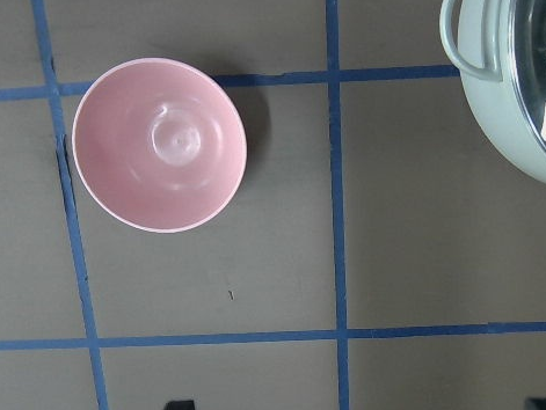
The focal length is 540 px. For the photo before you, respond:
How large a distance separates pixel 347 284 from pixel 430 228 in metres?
0.09

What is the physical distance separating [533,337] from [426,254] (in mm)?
134

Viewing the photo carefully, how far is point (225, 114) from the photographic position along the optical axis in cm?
42.5

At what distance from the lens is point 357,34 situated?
439mm

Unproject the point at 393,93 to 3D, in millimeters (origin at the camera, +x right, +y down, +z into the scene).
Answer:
(101, -94, 447)

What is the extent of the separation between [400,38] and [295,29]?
0.09m

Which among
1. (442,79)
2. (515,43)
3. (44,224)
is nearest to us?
(515,43)

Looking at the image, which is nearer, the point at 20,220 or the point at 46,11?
the point at 46,11

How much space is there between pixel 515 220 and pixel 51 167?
413 mm

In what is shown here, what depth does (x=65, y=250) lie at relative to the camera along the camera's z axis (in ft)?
1.67

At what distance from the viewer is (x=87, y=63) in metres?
0.47

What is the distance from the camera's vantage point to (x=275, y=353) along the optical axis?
0.51 m

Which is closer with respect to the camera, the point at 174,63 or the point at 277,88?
the point at 174,63

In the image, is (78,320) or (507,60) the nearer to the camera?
(507,60)

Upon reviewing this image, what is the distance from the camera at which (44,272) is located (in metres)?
0.52

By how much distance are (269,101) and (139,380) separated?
0.30m

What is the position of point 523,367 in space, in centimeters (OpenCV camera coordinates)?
(23.9, 15.6, 49.2)

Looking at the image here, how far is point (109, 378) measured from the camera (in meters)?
0.54

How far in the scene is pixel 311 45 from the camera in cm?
44.5

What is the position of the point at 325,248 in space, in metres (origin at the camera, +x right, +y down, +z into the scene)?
(0.047, 0.039, 0.484)

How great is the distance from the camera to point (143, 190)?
1.510ft

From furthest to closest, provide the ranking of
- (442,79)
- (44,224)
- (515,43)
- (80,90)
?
1. (44,224)
2. (80,90)
3. (442,79)
4. (515,43)

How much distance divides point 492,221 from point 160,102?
0.996 ft
